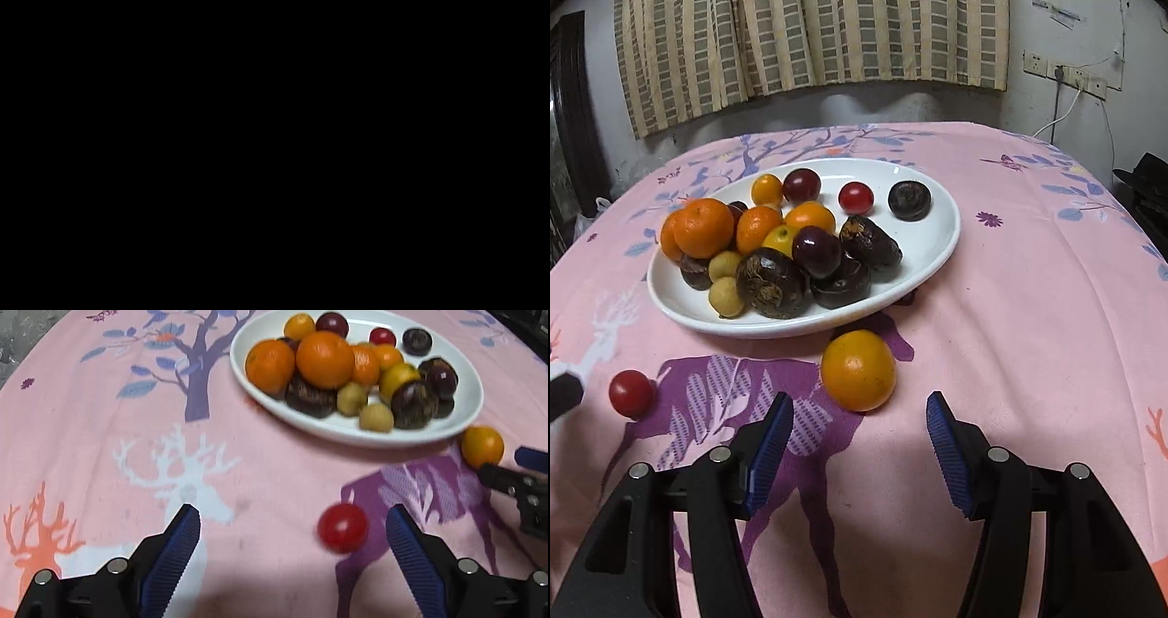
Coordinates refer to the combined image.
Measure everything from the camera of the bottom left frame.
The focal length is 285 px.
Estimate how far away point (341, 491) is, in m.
0.19
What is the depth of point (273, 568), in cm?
15.2
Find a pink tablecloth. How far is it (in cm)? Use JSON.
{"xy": [66, 418], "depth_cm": 22.2}
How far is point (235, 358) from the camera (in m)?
0.24
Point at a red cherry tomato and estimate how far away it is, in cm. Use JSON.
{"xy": [343, 527], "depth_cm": 14.7}
